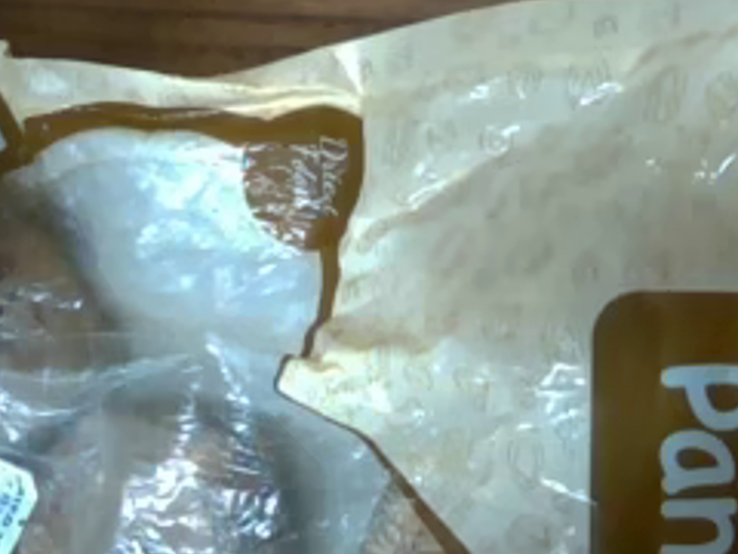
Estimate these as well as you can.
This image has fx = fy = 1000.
Input: What margin of depth does the surface at (56, 20) have over the surface at (44, 346)?
Output: 47 mm
Input: Guess how far the surface at (47, 493) is from the lens.
Output: 152 mm
Input: Report the depth value at the surface at (167, 463).
Output: 148 mm
Input: please estimate depth for the surface at (616, 78)
Output: 145 mm
